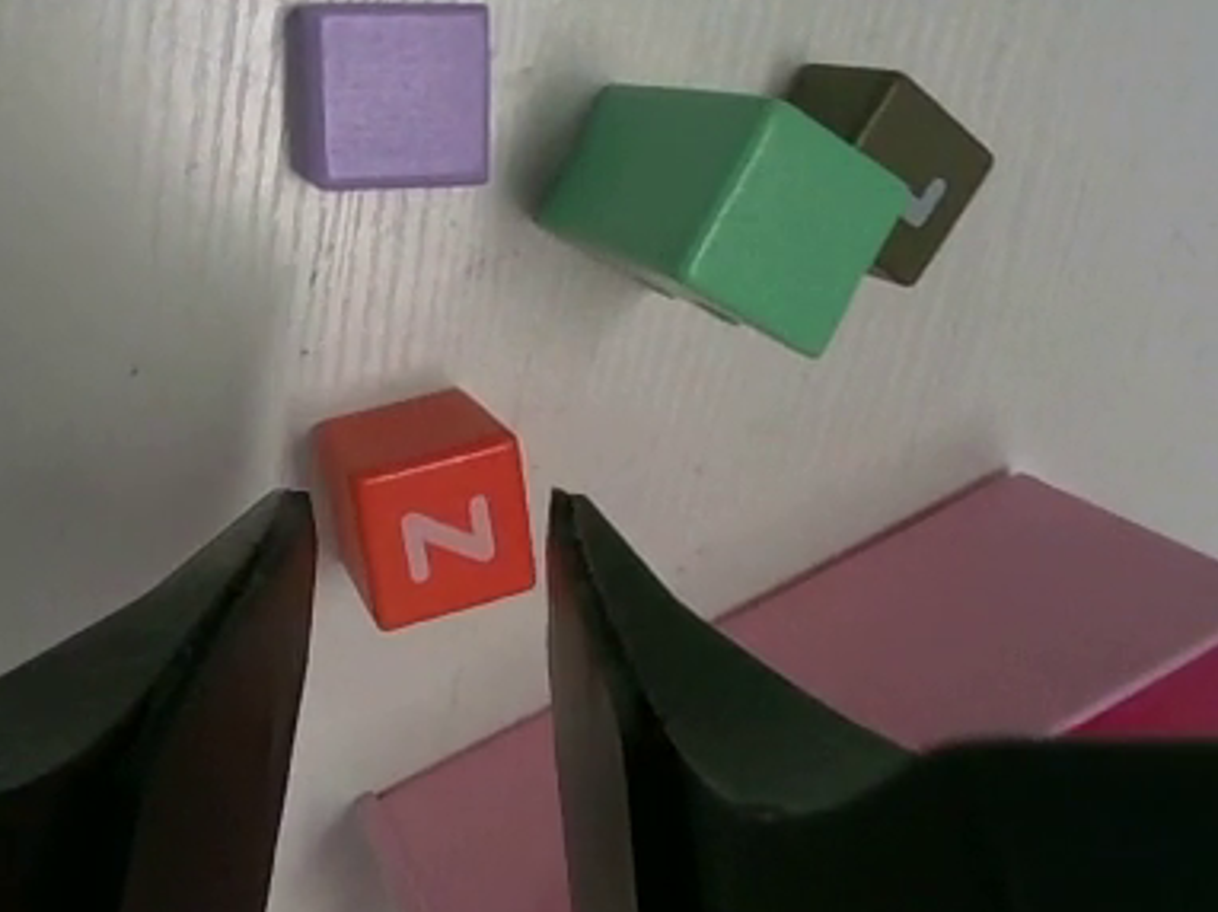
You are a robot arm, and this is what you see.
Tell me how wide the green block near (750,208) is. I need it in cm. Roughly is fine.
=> 3 centimetres
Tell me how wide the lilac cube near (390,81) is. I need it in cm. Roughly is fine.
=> 3 centimetres
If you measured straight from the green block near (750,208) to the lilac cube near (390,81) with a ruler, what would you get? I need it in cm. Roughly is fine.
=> 6 centimetres
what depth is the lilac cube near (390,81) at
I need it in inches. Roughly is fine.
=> 8 inches
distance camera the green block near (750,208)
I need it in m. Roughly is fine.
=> 0.18 metres
